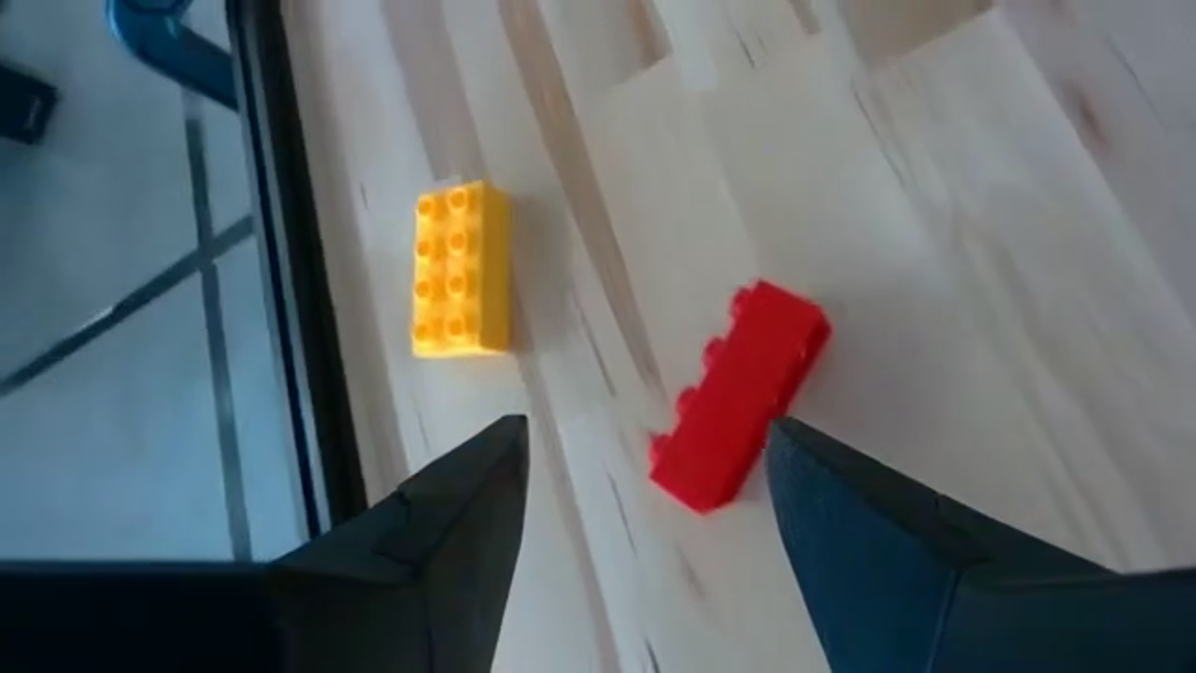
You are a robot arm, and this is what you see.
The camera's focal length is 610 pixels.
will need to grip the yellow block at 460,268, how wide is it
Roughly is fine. 0.04 meters.
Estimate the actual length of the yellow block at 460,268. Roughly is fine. 0.06 meters.
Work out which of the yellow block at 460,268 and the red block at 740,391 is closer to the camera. The red block.
